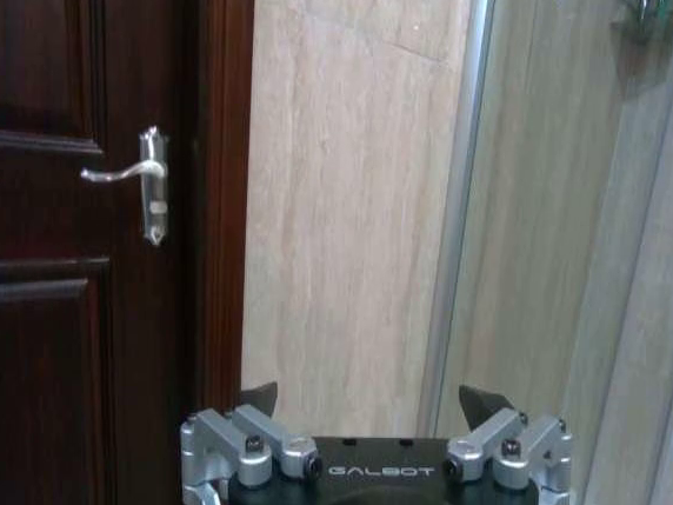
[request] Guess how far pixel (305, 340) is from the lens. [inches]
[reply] approximately 28.5 inches
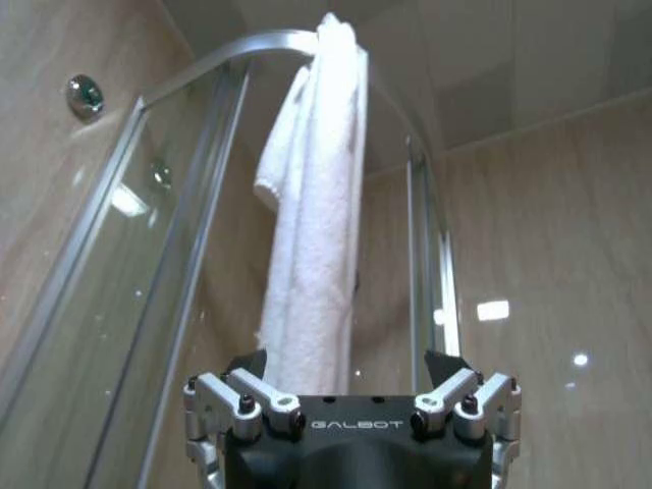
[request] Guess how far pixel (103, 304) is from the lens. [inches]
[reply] approximately 33.3 inches
